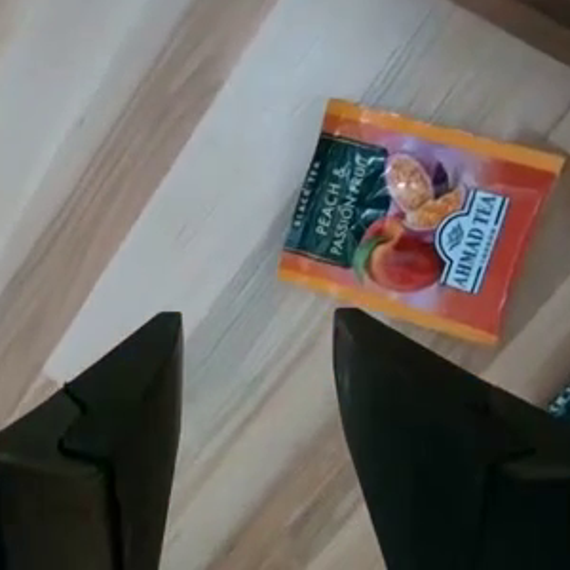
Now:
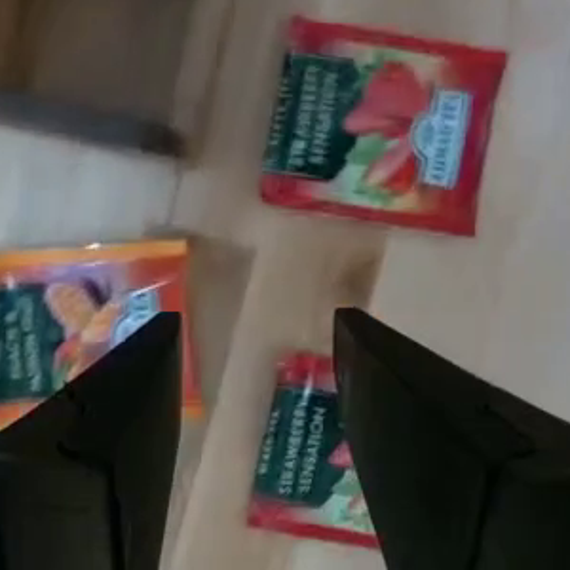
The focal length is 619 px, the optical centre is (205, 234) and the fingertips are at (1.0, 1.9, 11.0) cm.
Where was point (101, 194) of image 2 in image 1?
[487, 82]
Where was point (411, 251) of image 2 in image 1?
out of view
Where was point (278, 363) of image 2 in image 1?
out of view
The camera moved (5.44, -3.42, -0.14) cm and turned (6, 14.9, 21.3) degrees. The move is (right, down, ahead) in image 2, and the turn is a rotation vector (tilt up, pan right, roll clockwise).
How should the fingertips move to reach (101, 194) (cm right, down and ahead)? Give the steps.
Same point in image 1: (487, 82)
Lens distortion: small
Without the rotation = (487, 82) rotated by (-6, -14.9, -21.3) degrees = (254, 101)
Disparity in x = 254 - 101 = 153 px
Pixels from centre = 254 - 205 = 49 px
Depth = (focal length · move right - pixels from centre · move ahead) / disparity = (619 · 5.44 - 49 · (-0.14)) / 153 = (3367.36 - (-6.86)) / 153 = 3374.22 / 153 = 22.1 cm
Right of the camera = (x - centre x) · depth / focal length = (101 - 205) · 22.1 / 619 = -3.7 cm
Down from the camera = (y - centre y) · depth / focal length = (194 - 234) · 22.1 / 619 = -1.4 cm
Offset = (right, down, depth) - fingertips = (-3.7, -1.4, 22.1) - (1.0, 1.9, 11.0) = (-4.7, -3.3, 11.1) cm
Between the fingers? no
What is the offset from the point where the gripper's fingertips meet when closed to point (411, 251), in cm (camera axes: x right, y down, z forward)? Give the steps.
Same point in image 1: out of view, so can't triangulate
Estimated depth ≈ 21.7 cm
Right of the camera = (x - centre x) · depth / focal length = (411 - 205) · 21.7 / 619 = 7.2 cm
Down from the camera = (y - centre y) · depth / focal length = (251 - 234) · 21.7 / 619 = 0.6 cm
Offset = (right, down, depth) - fingertips = (7.2, 0.6, 21.7) - (1.0, 1.9, 11.0) = (6.2, -1.3, 10.7) cm
Between the fingers? no
